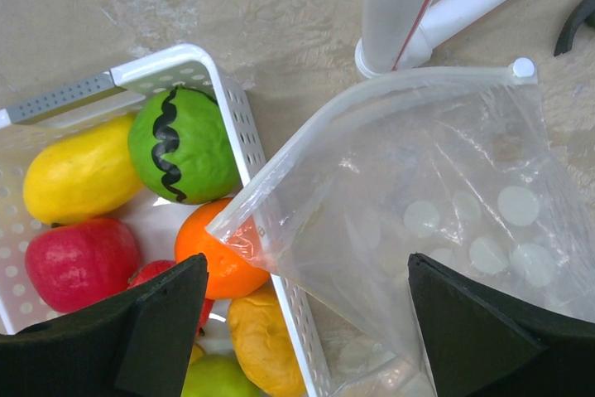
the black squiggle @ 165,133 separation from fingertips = 130 millimeters.
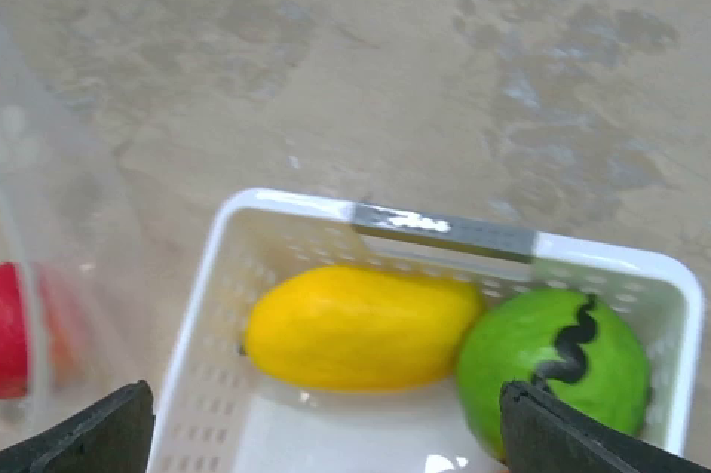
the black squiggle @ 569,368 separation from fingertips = 134 millimeters.
